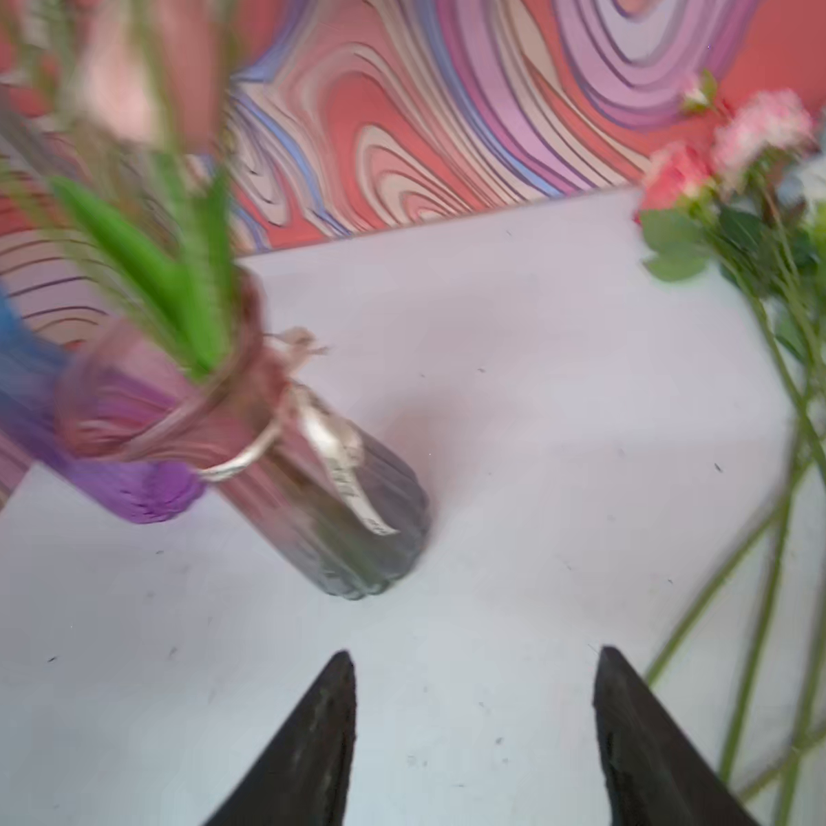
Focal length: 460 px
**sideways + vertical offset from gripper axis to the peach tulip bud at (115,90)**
Go 0.098 m left and 0.105 m up.

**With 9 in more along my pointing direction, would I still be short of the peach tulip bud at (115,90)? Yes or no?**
no

